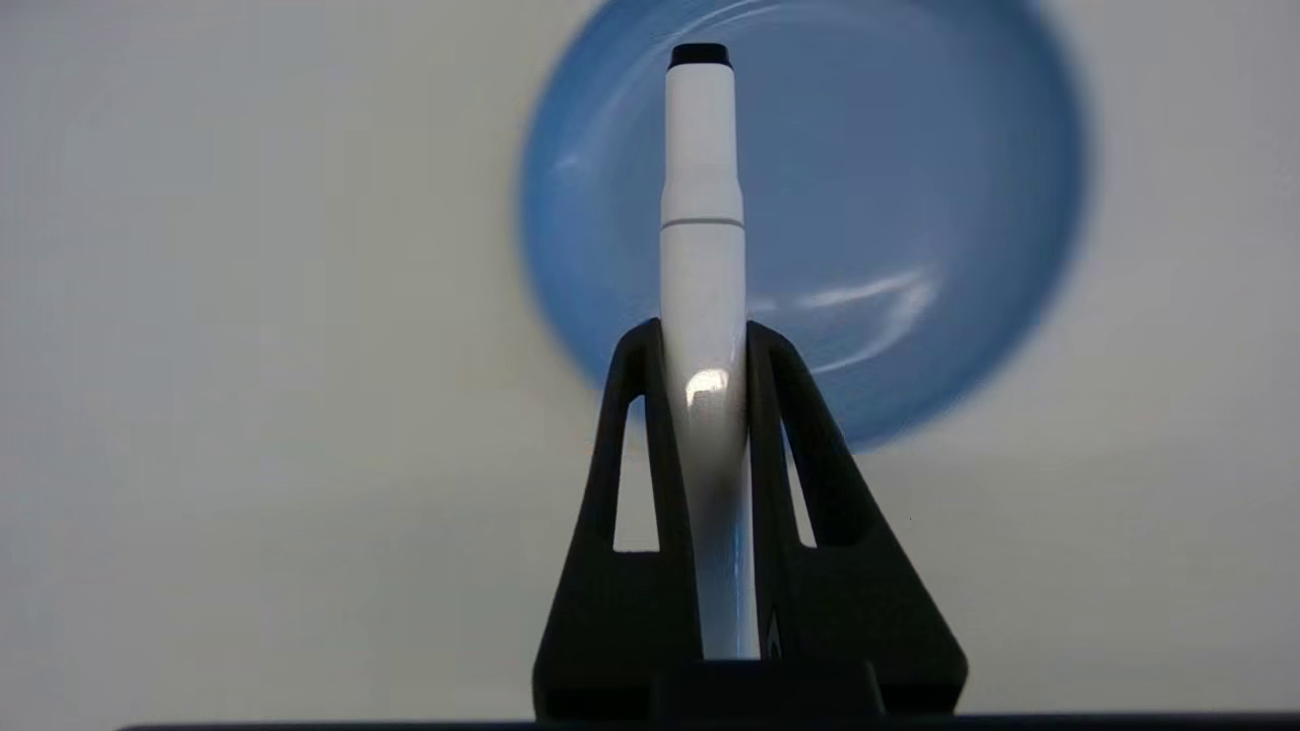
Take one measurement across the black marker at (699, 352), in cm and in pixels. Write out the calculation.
True size ≈ 1.3 cm
Endpoints: (664, 354), (745, 351)
Apparent size = √((745 - 664)² + (354 - 351)²) = 81 px
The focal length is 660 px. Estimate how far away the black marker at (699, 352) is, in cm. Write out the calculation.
Distance = focal length · true size / apparent size = 660 · 1.3 / 81 = 10.6 cm
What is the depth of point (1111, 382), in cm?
22.0
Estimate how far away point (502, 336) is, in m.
0.28
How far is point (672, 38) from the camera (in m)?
0.27
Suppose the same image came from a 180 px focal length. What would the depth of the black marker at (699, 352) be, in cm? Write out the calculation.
Distance = focal length · true size / apparent size = 180 · 1.3 / 81 = 2.9 cm
